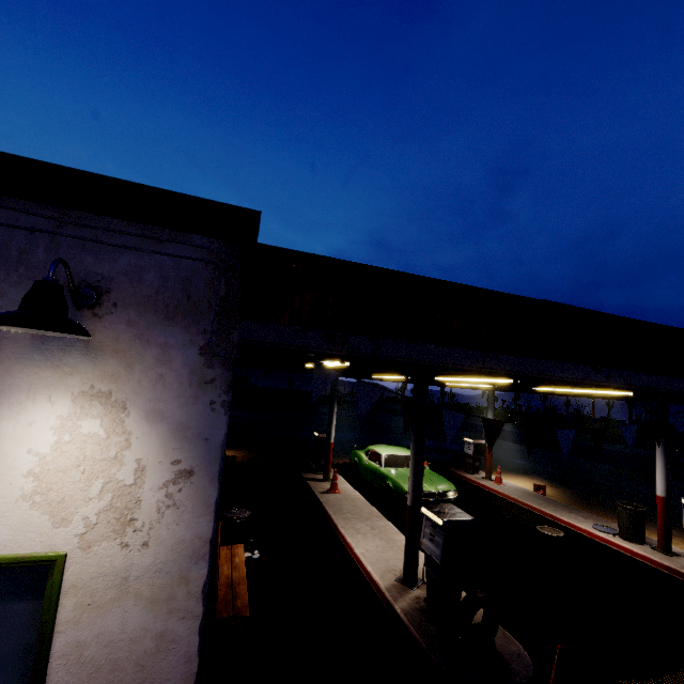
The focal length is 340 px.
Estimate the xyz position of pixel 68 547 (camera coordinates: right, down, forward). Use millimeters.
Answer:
(-1768, 1332, 2215)

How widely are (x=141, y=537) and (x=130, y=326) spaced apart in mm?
1456

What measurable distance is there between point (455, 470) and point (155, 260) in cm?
1617

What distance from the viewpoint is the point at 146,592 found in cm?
233

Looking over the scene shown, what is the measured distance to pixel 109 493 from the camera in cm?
231

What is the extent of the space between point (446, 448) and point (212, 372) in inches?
897

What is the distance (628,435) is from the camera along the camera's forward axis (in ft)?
14.2

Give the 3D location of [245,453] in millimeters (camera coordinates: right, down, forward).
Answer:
(-4609, 5322, 16297)

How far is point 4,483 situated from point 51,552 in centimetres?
52

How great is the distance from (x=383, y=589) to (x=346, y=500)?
14.6ft

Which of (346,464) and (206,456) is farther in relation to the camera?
(346,464)

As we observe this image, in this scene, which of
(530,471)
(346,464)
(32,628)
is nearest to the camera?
(32,628)

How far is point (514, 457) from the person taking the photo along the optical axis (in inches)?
820

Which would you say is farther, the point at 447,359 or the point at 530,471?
the point at 530,471

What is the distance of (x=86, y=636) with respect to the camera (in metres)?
2.21

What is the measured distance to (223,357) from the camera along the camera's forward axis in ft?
8.54

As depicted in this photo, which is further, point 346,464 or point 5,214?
point 346,464

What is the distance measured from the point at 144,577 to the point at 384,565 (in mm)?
5813

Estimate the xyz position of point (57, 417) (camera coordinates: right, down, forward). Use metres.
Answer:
(-1.88, 0.50, 2.25)

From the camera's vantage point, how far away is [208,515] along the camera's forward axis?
8.15 ft

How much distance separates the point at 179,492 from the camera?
244 centimetres

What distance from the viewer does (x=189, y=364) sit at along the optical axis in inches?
99.6

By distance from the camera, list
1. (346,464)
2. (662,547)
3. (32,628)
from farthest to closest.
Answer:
1. (346,464)
2. (662,547)
3. (32,628)
